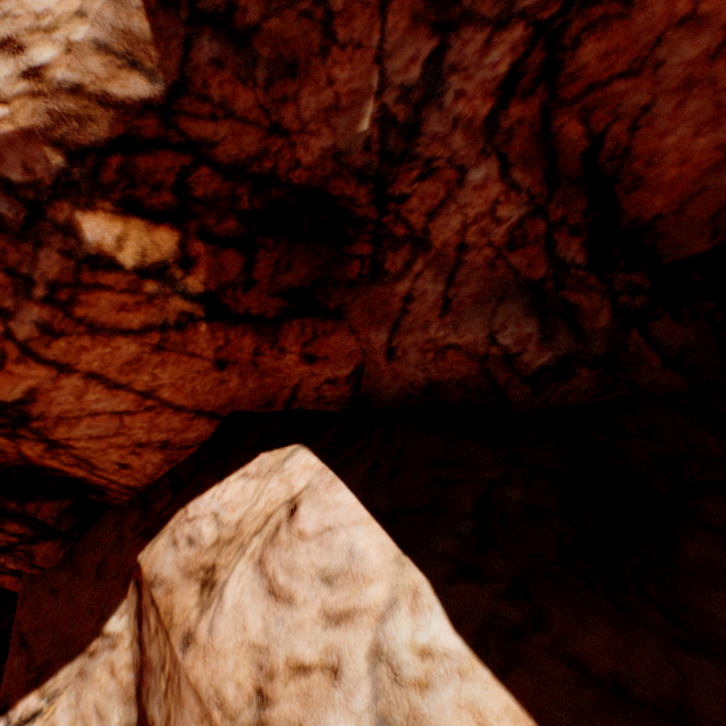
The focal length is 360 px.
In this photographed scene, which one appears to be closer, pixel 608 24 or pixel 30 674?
pixel 608 24

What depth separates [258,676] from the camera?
10.2ft

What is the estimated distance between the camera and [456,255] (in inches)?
169

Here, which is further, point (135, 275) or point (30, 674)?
point (30, 674)

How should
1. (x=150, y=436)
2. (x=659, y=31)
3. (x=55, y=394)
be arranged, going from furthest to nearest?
1. (x=150, y=436)
2. (x=55, y=394)
3. (x=659, y=31)

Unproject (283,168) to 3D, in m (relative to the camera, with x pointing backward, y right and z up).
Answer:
(-4.19, -0.92, 2.25)

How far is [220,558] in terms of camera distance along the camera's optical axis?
13.4ft

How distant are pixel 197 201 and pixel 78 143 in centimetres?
111

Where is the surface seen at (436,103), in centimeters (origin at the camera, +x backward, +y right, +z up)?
(-394, 79, 281)

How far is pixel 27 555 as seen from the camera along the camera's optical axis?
5.84 metres

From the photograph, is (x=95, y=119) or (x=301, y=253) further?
(x=301, y=253)

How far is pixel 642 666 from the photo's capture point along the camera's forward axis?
232cm

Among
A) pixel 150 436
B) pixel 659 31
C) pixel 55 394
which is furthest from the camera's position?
pixel 150 436

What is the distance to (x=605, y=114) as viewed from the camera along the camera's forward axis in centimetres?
372

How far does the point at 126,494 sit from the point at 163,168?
4.82m

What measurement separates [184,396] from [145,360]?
2.33ft

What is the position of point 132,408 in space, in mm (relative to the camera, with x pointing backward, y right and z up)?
(-4730, -3008, -599)

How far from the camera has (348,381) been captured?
16.7 ft

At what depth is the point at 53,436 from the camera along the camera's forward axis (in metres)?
4.70

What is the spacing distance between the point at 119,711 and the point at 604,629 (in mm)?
5299

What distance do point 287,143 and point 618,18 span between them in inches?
139

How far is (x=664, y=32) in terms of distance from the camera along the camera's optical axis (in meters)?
3.52

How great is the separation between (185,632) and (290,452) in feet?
6.86
